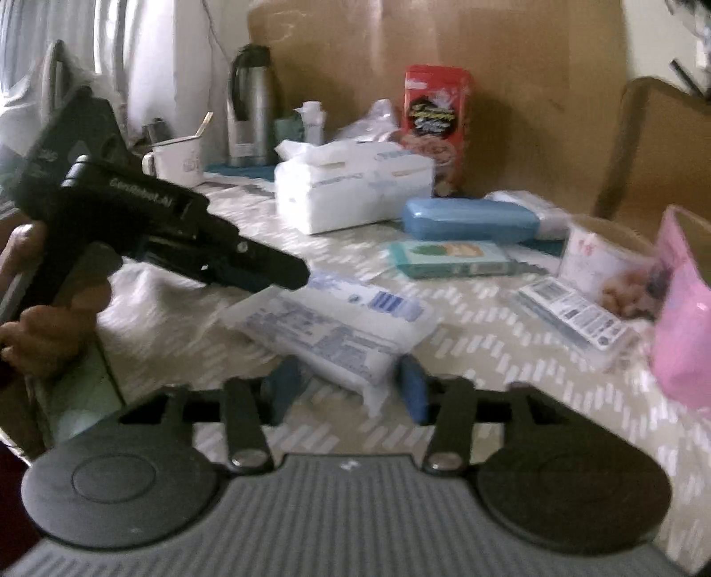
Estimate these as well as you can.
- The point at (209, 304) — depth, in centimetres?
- Approximately 20.1 cm.
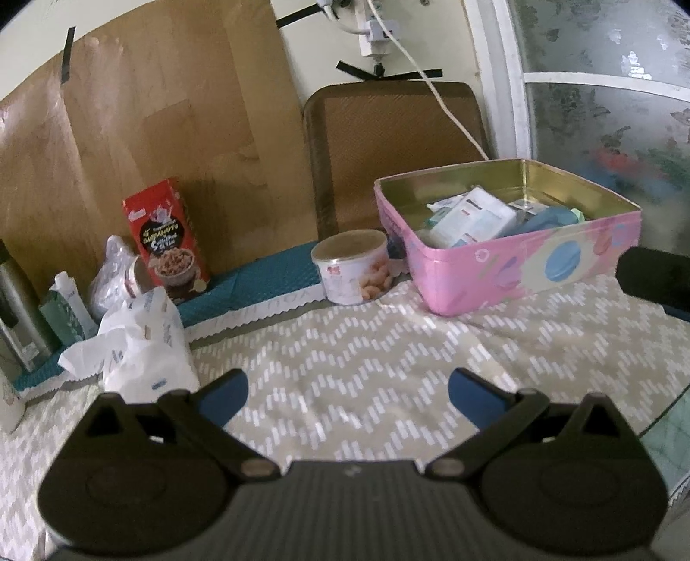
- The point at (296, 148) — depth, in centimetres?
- Approximately 50.0 cm.
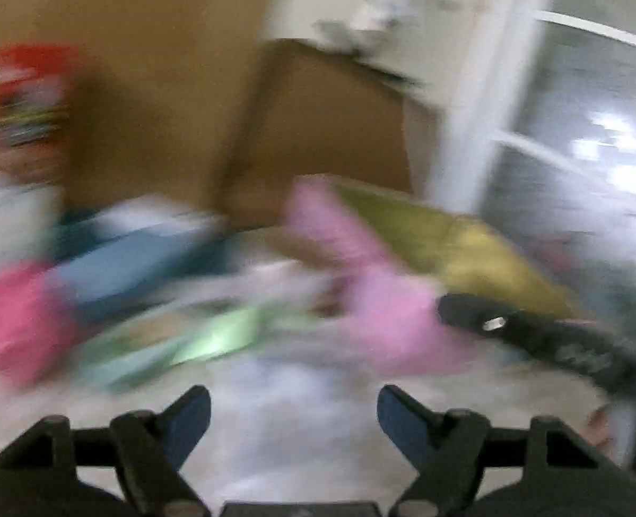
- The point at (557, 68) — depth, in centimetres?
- Approximately 53.5 cm.
